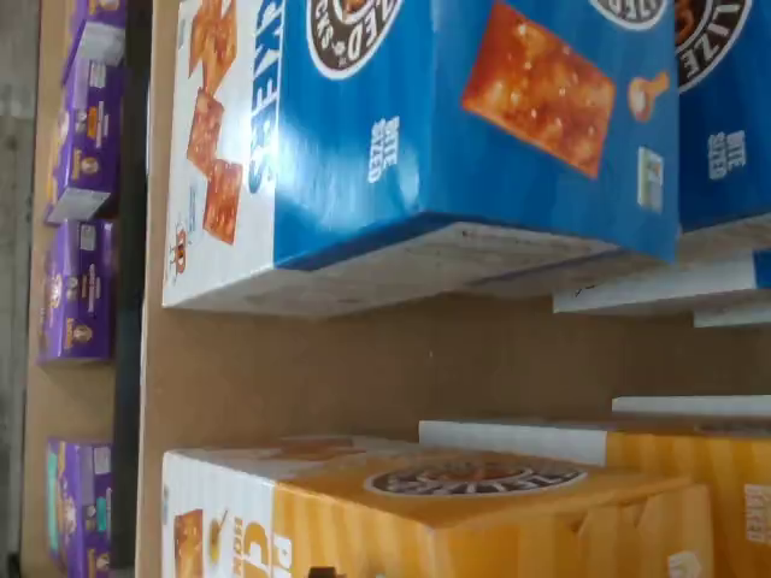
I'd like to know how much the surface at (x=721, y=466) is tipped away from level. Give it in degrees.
88°
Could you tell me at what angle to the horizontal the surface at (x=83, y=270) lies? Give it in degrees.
1°
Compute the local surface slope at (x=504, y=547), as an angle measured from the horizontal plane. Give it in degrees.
7°
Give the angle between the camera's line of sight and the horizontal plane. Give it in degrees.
59°
